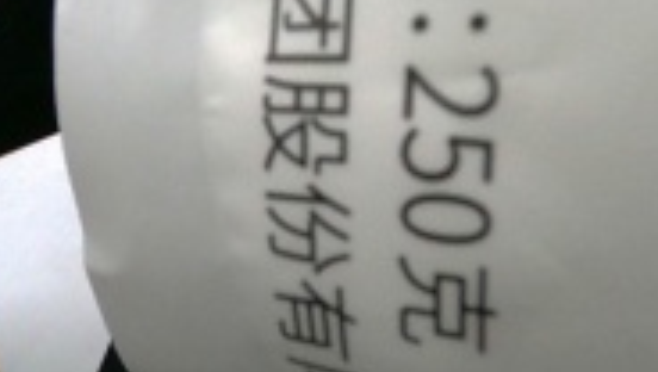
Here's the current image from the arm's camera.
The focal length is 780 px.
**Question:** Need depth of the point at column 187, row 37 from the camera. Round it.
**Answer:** About 6 cm.

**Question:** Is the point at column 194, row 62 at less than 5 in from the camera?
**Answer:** Yes.

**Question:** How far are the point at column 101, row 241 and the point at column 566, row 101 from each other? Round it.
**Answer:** About 4 cm.

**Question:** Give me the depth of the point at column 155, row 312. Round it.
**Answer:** About 7 cm.

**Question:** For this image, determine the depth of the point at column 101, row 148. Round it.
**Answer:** About 7 cm.

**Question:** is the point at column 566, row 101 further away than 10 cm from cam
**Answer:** No.

